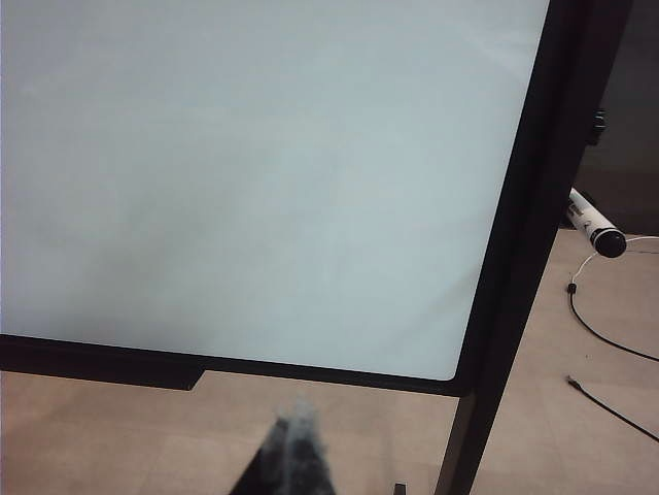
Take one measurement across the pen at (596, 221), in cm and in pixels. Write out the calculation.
Real span ~ 1.5 cm
Edge pixels: (585, 233), (603, 214)
Span in the image = sqrt((603 - 585)**2 + (233 - 214)**2) = 26 px
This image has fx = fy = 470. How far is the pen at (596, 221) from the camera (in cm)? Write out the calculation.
Depth = focal length * real span / span in the image = 470 * 1.5 / 26 = 27.1 cm
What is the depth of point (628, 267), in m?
1.823
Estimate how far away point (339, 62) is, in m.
0.270
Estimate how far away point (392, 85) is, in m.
0.274
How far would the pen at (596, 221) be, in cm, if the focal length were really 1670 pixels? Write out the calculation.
Depth = focal length * real span / span in the image = 1670 * 1.5 / 26 = 96.3 cm
